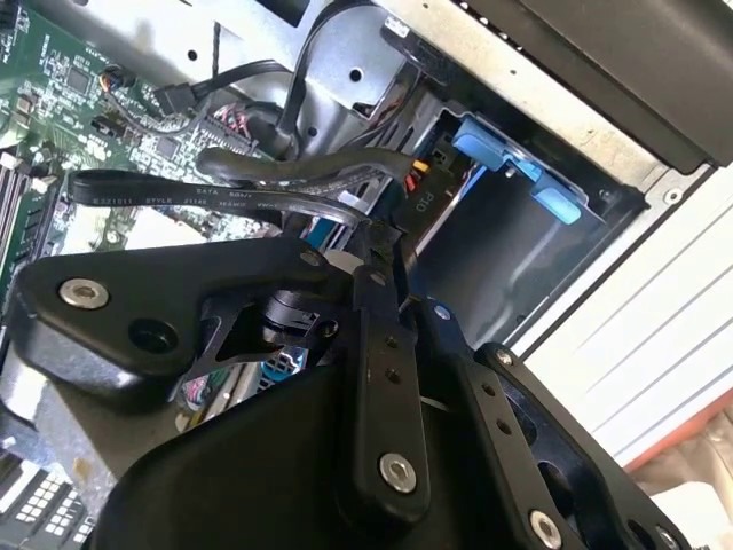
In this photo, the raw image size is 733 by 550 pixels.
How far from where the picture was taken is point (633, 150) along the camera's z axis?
12.7cm

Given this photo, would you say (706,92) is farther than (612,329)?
No

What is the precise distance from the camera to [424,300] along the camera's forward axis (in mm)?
125

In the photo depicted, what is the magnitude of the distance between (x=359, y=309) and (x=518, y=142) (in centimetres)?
8.1

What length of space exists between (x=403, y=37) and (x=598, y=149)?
6.8 cm

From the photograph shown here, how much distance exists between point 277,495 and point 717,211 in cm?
35.6

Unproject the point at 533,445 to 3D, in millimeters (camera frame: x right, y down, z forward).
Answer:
(37, 38, 100)

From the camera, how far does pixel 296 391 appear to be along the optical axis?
0.079m

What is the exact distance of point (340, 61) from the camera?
0.601 feet

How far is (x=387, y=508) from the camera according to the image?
59 mm

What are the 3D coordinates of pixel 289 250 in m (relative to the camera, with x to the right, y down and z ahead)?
(-0.018, -0.006, 0.109)

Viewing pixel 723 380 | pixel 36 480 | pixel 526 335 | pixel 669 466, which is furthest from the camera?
pixel 669 466

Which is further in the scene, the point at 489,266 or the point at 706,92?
the point at 489,266

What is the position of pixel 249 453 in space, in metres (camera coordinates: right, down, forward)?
(-0.017, 0.026, 0.064)

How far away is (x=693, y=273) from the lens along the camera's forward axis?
1.066 feet

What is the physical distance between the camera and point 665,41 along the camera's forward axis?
11.3 centimetres

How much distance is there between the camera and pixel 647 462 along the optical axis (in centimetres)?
63.2

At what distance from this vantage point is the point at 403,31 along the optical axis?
0.463ft

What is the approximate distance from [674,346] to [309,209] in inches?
13.51

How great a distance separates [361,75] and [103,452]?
0.548ft

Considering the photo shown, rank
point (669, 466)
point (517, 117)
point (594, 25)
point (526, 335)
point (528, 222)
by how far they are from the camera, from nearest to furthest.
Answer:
point (594, 25)
point (517, 117)
point (526, 335)
point (528, 222)
point (669, 466)

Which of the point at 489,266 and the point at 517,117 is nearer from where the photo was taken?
the point at 517,117
